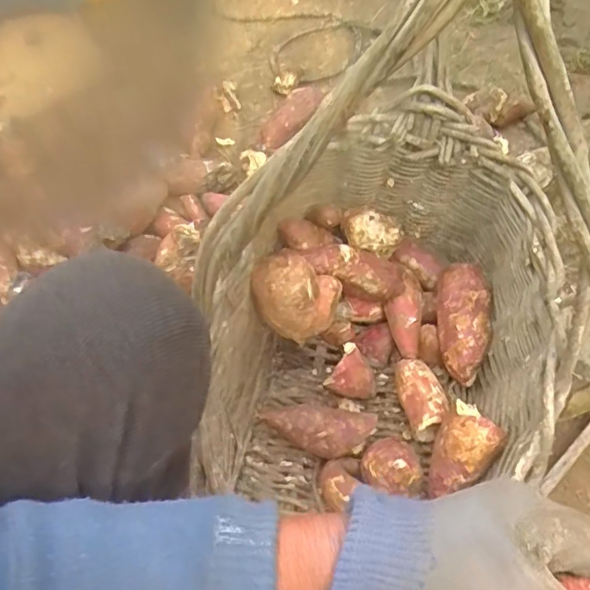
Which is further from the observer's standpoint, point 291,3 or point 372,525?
point 291,3

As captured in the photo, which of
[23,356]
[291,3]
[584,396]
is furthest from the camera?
[291,3]

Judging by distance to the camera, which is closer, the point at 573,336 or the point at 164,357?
the point at 164,357

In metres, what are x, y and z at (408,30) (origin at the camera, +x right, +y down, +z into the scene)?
(0.062, -0.144, 0.286)

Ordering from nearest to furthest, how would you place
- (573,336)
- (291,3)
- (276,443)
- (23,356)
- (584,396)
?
1. (23,356)
2. (573,336)
3. (276,443)
4. (584,396)
5. (291,3)

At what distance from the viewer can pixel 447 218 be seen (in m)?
0.711

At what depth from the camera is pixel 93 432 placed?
0.279 meters

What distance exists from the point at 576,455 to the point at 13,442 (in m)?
0.626

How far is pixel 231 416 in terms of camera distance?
0.631m

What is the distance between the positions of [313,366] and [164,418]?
0.413 m

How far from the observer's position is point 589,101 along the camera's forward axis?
978 mm

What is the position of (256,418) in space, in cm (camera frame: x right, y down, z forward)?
(-4.7, 14.9, 63.0)

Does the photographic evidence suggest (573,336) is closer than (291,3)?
Yes

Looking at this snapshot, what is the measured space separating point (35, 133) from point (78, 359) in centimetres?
71.1

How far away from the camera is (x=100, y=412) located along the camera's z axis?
27.7cm

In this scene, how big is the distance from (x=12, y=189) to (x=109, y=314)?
0.615 m

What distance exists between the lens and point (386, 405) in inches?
26.95

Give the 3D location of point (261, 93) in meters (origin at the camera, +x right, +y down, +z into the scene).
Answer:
(-0.068, -0.402, 1.041)

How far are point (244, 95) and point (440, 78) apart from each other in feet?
2.069

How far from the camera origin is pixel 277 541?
0.812 ft

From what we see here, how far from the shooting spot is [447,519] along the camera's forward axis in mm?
236

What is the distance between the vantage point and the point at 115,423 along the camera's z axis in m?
0.282

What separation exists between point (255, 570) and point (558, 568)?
133 mm
